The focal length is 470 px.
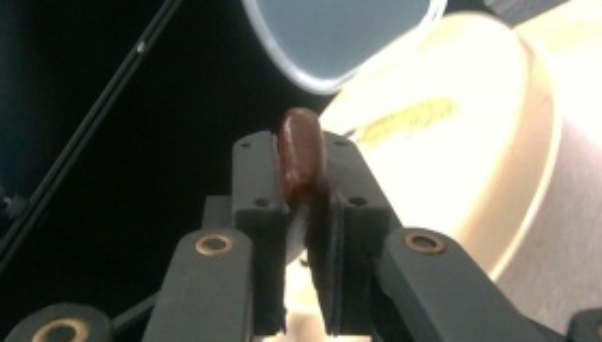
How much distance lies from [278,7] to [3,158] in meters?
1.02

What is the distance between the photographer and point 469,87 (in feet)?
0.68

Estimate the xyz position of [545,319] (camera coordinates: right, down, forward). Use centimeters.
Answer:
(9.3, 5.7, 19.4)

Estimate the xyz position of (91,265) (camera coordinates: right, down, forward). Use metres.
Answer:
(-0.535, 0.242, 1.154)

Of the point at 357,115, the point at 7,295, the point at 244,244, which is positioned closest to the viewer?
the point at 244,244

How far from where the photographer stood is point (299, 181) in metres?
0.09

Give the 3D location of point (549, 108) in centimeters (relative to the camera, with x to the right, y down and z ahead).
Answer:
(9.1, -2.3, 18.3)

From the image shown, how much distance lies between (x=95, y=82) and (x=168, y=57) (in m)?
0.22

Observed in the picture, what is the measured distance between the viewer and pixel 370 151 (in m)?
0.30

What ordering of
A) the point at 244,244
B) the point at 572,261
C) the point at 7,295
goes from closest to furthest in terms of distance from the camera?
the point at 244,244
the point at 572,261
the point at 7,295

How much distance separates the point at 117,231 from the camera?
3.908ft

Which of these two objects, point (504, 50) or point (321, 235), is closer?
point (321, 235)

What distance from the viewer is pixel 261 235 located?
81 mm

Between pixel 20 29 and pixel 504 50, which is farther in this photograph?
pixel 20 29

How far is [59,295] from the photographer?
1110mm

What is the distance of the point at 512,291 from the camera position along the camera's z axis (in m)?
0.19

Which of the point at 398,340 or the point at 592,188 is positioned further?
the point at 592,188

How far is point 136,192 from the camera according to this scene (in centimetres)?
122.1

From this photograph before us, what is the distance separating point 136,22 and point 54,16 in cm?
21.2

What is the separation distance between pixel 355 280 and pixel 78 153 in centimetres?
120.3

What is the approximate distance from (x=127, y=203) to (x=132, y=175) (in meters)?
0.07

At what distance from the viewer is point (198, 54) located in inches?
52.35

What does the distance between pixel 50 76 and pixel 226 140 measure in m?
0.51
